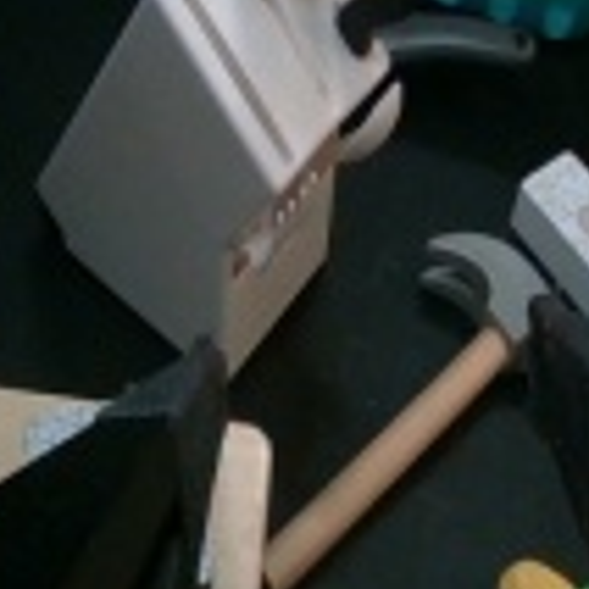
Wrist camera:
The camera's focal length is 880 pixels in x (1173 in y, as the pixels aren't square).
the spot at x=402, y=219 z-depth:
443mm
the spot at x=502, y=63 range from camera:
467mm
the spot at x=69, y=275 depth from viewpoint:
412mm
